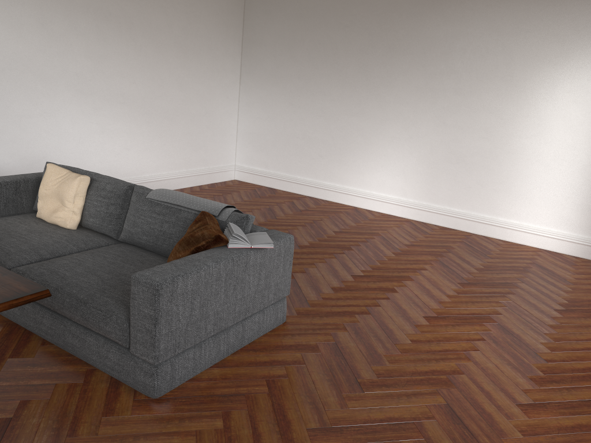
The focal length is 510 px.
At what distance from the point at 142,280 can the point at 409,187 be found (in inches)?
196

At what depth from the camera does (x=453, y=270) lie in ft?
16.5

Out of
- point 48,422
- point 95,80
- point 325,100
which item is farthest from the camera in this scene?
point 325,100

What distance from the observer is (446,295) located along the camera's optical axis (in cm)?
439

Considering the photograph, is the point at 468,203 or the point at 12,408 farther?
the point at 468,203

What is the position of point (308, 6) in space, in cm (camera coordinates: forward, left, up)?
(715, -18, 316)

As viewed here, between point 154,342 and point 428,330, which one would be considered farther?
point 428,330

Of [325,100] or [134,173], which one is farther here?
[325,100]

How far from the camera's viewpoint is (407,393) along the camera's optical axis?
2.91 m

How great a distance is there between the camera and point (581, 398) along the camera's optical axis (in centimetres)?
303

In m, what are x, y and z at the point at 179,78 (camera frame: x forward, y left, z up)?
(6.96, 1.58, 2.09)

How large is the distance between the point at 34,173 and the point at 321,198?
410 cm

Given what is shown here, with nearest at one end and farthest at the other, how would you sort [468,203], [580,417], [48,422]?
[48,422] < [580,417] < [468,203]

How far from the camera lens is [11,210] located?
428 centimetres

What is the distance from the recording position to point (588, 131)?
5.63 metres

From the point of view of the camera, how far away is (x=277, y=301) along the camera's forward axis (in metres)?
3.50

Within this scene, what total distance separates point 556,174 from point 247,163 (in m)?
4.49

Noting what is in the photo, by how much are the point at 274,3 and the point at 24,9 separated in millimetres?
3537

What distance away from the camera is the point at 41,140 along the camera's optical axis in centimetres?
552

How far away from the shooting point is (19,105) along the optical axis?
523 cm

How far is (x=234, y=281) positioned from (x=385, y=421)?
3.70ft

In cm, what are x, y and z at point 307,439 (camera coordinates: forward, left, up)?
(246, -6, -99)

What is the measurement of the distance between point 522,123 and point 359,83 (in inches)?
85.5
